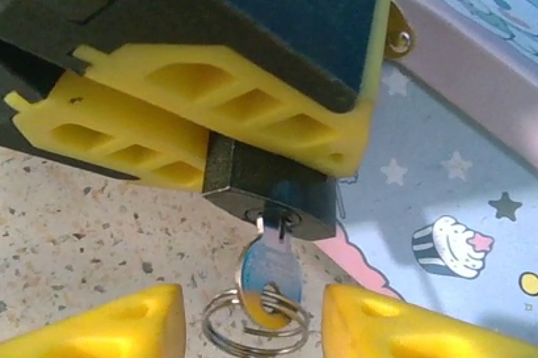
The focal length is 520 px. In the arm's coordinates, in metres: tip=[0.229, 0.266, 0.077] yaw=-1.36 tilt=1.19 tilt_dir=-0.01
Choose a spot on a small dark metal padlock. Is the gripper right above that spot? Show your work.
Small dark metal padlock: pixel (270, 194)
Spot straight below the gripper: (253, 311)
Error right in the image ≈ -0.004 m
Error up in the image ≈ 0.016 m
Image right, in the arm's axes = (cos(yaw), sin(yaw)) = (cos(-1.36), sin(-1.36)) = (0.209, -0.978)
Image up, in the arm's axes = (-sin(yaw), cos(yaw)) = (0.978, 0.209)
Move = error right · image right + error up · image up = -0.004 · (0.209, -0.978) + 0.016 · (0.978, 0.209) = (0.015, 0.007) m
New position = tip + move = (0.229, 0.266) + (0.015, 0.007) = (0.244, 0.273) m
Distance to move = √(0.015² + 0.007²) = 0.017 m
Lined up (within 0.02 m)? 0.017 < 0.02, so yes
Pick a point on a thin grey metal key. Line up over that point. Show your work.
Thin grey metal key: pixel (268, 262)
Spot straight below the gripper: (253, 311)
Error right in the image ≈ 0.001 m
Error up in the image ≈ 0.008 m
Image right, in the arm's axes = (cos(yaw), sin(yaw)) = (cos(-1.36), sin(-1.36)) = (0.209, -0.978)
Image up, in the arm's axes = (-sin(yaw), cos(yaw)) = (0.978, 0.209)
Move = error right · image right + error up · image up = 0.001 · (0.209, -0.978) + 0.008 · (0.978, 0.209) = (0.008, 0.001) m
New position = tip + move = (0.229, 0.266) + (0.008, 0.001) = (0.237, 0.267) m
Distance to move = √(0.008² + 0.001²) = 0.008 m
Lined up already (within 0.02 m)? 0.008 < 0.02, so yes
